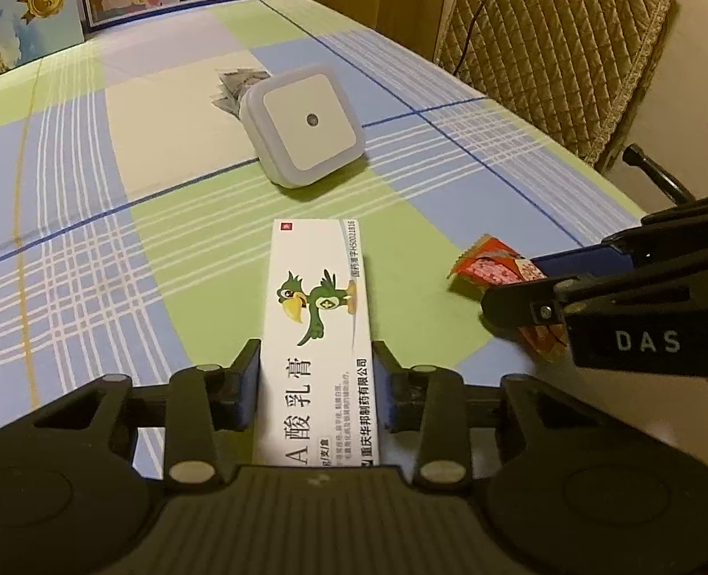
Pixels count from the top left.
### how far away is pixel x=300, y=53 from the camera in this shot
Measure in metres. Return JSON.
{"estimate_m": 0.367}

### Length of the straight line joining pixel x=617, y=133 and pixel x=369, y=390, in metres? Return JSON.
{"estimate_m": 0.772}

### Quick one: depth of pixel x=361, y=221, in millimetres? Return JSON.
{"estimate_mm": 236}

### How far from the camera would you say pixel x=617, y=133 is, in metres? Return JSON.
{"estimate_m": 0.652}

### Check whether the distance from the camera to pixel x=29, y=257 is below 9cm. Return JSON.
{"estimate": false}

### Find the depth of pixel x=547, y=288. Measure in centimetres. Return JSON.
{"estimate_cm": 15.6}

